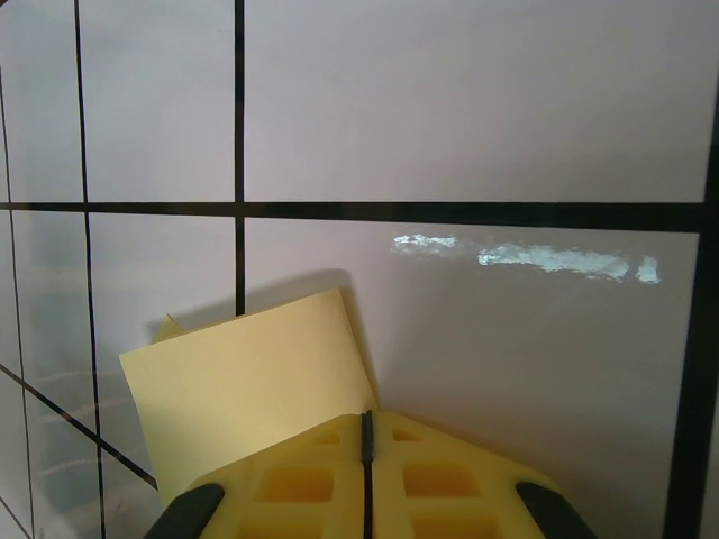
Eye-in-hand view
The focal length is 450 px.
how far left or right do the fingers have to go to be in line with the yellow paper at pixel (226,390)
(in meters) left by 0.037
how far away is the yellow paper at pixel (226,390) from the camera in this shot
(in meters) 0.115
